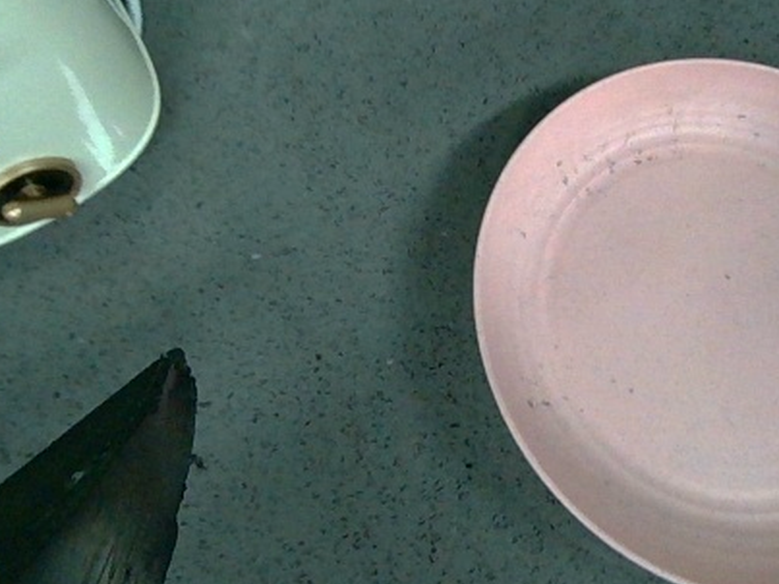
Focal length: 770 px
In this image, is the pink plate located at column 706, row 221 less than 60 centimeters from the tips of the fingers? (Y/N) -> Y.
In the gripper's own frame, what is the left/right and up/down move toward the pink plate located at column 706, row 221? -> Right: 11.1 centimeters and down: 10.7 centimeters.
